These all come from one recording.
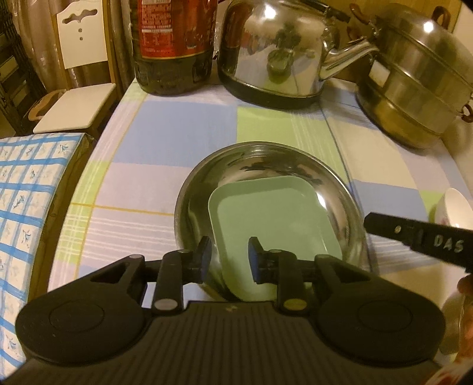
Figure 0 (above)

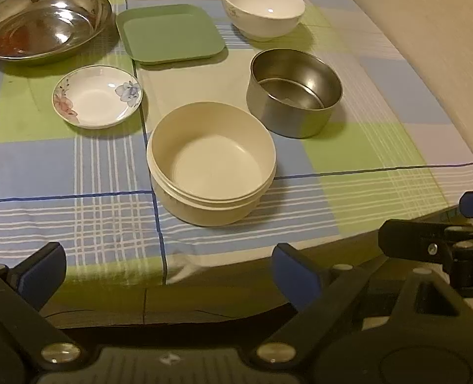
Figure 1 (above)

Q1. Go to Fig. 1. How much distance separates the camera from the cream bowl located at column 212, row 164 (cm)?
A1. around 37.8 cm

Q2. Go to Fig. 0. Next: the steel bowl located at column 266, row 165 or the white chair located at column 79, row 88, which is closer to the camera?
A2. the steel bowl

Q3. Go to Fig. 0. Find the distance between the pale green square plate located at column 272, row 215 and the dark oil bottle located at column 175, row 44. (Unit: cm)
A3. around 30.2 cm

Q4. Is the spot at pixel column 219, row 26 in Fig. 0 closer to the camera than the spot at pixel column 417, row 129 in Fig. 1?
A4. yes

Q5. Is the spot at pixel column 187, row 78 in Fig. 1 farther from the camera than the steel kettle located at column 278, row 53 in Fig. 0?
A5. yes

